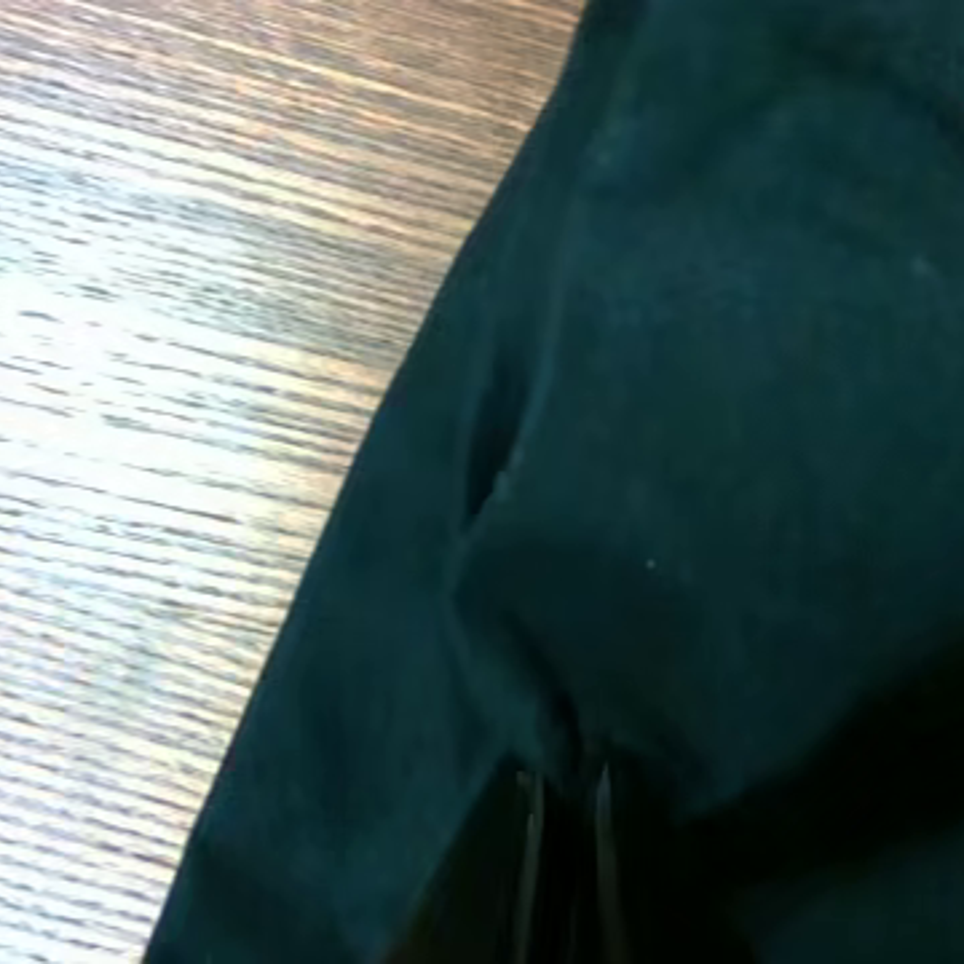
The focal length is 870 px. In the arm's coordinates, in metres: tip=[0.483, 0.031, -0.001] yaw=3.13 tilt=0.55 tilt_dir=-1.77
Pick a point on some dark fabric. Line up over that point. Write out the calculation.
Dark fabric: pixel (890, 494)
Where the gripper would land: (563, 769)
Offset right in the picture ≈ 0.042 m
Offset up in the picture ≈ 0.034 m
Picture right, in the arm's axes = (cos(yaw), sin(yaw)) = (cos(3.13), sin(3.13)) = (-1.000, 0.012)
Picture up, in the arm's axes = (-sin(yaw), cos(yaw)) = (-0.012, -1.000)
Move = offset right × picture right + offset up × picture up = 0.042 × (-1.000, 0.012) + 0.034 × (-0.012, -1.000) = (-0.042, -0.033) m
Goal = tip + move = (0.483, 0.031) + (-0.042, -0.033) = (0.441, -0.002) m
Length of the move = √((-0.042)² + (-0.033)²) = 0.053 m
Lined up already (within 0.02 m)? 0.053 ≥ 0.02, so no
